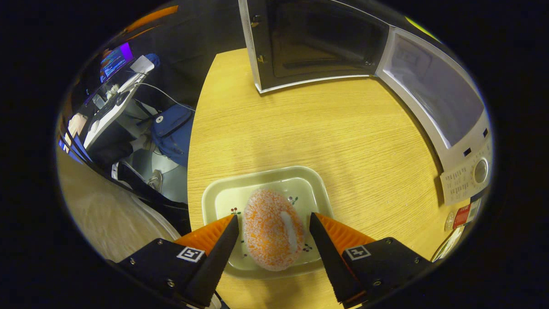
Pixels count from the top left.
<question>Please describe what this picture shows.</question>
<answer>A fisheye view shows two gripper fingers on either side of a rounded, orange-and-white speckled object on a pale green tray, which rests on a wooden table beside an open microwave-like appliance.</answer>
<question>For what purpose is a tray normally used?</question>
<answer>Holding or carrying items.</answer>
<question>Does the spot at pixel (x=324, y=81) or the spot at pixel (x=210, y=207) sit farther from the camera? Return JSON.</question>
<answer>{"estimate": "spot at pixel (x=324, y=81)"}</answer>
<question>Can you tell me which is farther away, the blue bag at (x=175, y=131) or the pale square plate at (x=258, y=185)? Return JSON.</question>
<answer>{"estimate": "blue bag"}</answer>
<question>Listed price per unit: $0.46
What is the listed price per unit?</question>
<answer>The listed price per unit is $0.46.</answer>
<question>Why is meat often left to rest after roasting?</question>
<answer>Resting allows the juices to redistribute, so that the meat remains moist when it is carved.</answer>
